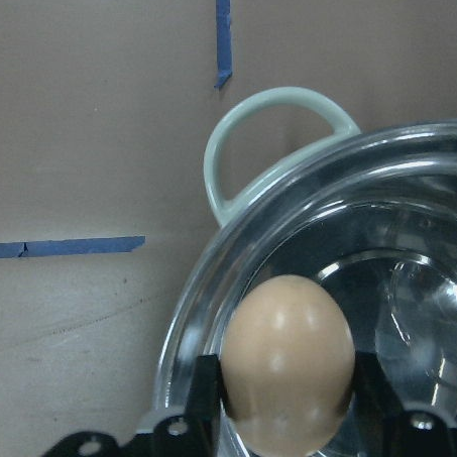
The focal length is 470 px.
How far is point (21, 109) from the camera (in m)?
0.311
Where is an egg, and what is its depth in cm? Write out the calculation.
Location: (288, 345)
Edges: (221, 366), (353, 366)
Apparent size = 353 − 221 = 132 px
Actual size ≈ 4.2 cm
Depth = focal length × actual size / apparent size = 470 × 4.2 / 132 = 15.0 cm
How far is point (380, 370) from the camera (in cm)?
14.1
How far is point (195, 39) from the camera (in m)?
0.316
